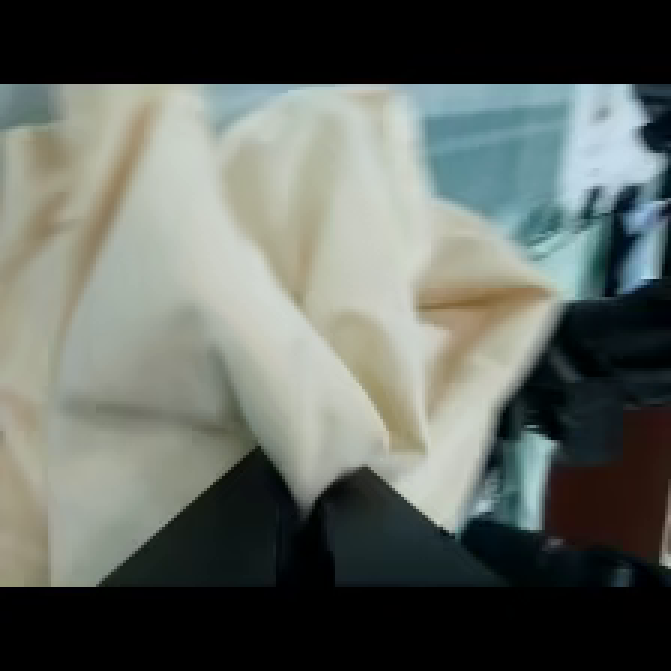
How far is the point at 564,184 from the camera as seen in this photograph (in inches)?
29.14

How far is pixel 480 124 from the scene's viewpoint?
52.5cm

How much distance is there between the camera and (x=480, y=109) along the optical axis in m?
0.521

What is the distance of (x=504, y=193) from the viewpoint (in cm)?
59.7

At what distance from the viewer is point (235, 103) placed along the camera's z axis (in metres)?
0.276

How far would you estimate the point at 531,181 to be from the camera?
2.148 feet

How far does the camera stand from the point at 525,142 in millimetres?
624
